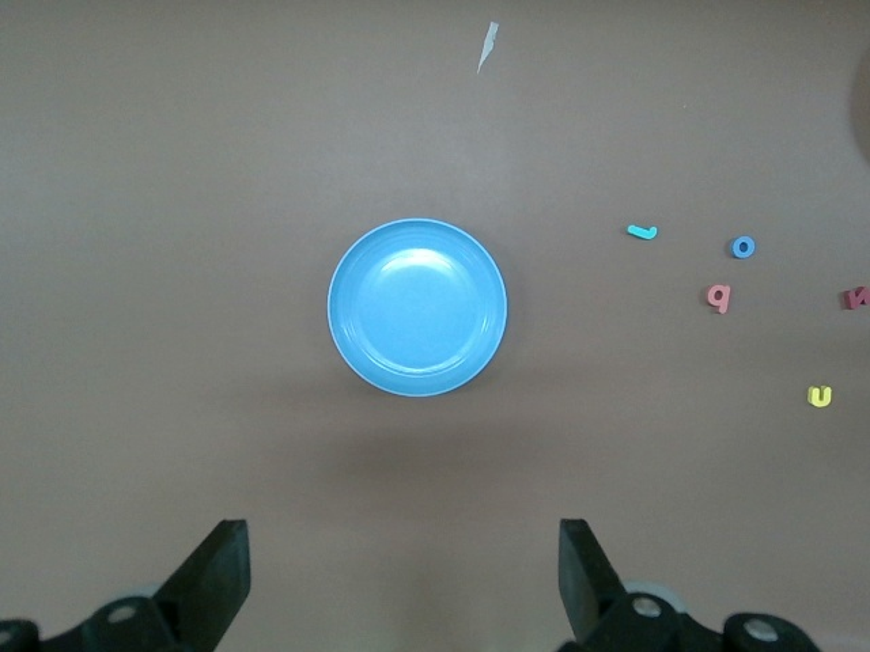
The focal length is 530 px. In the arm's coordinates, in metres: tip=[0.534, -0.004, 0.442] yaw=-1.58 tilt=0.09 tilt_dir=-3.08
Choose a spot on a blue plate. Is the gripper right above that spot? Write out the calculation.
Blue plate: at (418, 298)
Spot straight below the gripper: (427, 318)
Error right in the image ≈ -0.010 m
Error up in the image ≈ 0.024 m
Image right, in the arm's axes = (cos(yaw), sin(yaw)) = (cos(-1.58), sin(-1.58)) = (-0.009, -1.000)
Image up, in the arm's axes = (-sin(yaw), cos(yaw)) = (1.000, -0.009)
Move = error right × image right + error up × image up = -0.010 × (-0.009, -1.000) + 0.024 × (1.000, -0.009) = (0.024, 0.010) m
Target = tip + move = (0.534, -0.004) + (0.024, 0.010) = (0.558, 0.006) m
Length of the move = √(0.024² + 0.010²) = 0.026 m
Lined up (within 0.02 m)? 0.026 ≥ 0.02, so no
